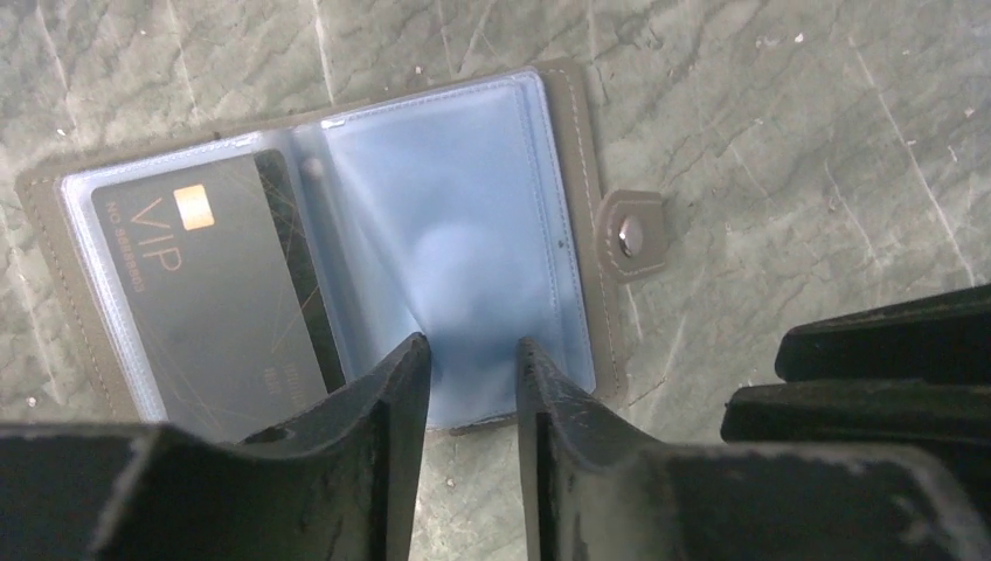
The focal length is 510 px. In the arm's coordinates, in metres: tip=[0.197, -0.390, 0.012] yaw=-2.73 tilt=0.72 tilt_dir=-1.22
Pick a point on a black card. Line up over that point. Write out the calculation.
Black card: at (201, 224)
Spot straight below the gripper: (473, 340)
Offset right in the image ~ -0.075 m
Offset up in the image ~ 0.034 m
Image right, in the arm's axes = (cos(yaw), sin(yaw)) = (cos(-2.73), sin(-2.73)) = (-0.916, -0.400)
Image up, in the arm's axes = (-sin(yaw), cos(yaw)) = (0.400, -0.916)
Move = offset right * image right + offset up * image up = -0.075 * (-0.916, -0.400) + 0.034 * (0.400, -0.916) = (0.082, -0.001) m
Target = tip + move = (0.197, -0.390) + (0.082, -0.001) = (0.279, -0.391) m
Length of the move = sqrt(0.082**2 + (-0.001)**2) = 0.082 m
Lined up before moving (within 0.02 m)? 0.082 >= 0.02, so no
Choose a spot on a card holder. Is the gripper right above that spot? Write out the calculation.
Card holder: at (431, 195)
Spot straight below the gripper: (473, 340)
Offset right in the image ~ -0.011 m
Offset up in the image ~ 0.042 m
Image right, in the arm's axes = (cos(yaw), sin(yaw)) = (cos(-2.73), sin(-2.73)) = (-0.916, -0.400)
Image up, in the arm's axes = (-sin(yaw), cos(yaw)) = (0.400, -0.916)
Move = offset right * image right + offset up * image up = -0.011 * (-0.916, -0.400) + 0.042 * (0.400, -0.916) = (0.027, -0.034) m
Target = tip + move = (0.197, -0.390) + (0.027, -0.034) = (0.224, -0.424) m
Length of the move = sqrt(0.027**2 + (-0.034)**2) = 0.043 m
Lined up (within 0.02 m)? 0.043 >= 0.02, so no
